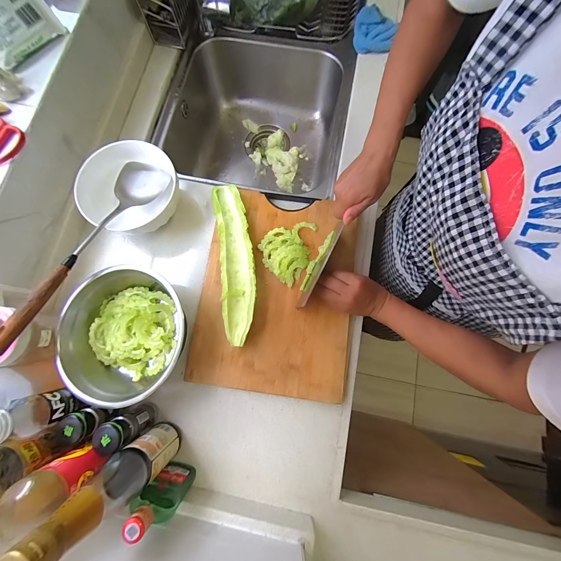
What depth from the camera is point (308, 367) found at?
0.446 m

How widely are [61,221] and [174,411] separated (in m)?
0.413

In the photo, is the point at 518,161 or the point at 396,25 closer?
the point at 518,161

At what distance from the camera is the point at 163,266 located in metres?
0.593

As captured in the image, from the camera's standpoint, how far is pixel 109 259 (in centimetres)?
52.8

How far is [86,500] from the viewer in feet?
0.851

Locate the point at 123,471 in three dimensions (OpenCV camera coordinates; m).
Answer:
(-0.200, 0.243, 0.325)

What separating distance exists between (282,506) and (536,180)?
1.777 ft

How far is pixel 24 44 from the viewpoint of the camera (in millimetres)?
409

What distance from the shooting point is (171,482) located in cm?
38.6

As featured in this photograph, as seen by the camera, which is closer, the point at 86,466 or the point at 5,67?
the point at 86,466

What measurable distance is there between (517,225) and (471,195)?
4.2 cm

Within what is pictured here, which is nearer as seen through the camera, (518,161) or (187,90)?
(518,161)

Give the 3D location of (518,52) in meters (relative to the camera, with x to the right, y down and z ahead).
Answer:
(0.174, -0.166, 0.186)

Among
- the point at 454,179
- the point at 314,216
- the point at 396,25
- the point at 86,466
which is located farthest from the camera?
the point at 396,25

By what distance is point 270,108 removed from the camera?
80.6cm

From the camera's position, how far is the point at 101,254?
51.7 centimetres

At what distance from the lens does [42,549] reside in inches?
8.10

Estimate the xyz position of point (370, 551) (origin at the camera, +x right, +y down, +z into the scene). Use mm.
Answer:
(146, 438, 412)

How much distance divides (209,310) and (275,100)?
2.311ft

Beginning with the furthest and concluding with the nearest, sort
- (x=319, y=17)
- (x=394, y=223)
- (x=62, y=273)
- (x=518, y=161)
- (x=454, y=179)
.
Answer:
1. (x=319, y=17)
2. (x=394, y=223)
3. (x=62, y=273)
4. (x=454, y=179)
5. (x=518, y=161)

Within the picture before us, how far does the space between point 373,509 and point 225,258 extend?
0.492m

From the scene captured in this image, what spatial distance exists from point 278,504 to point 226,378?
22.1cm
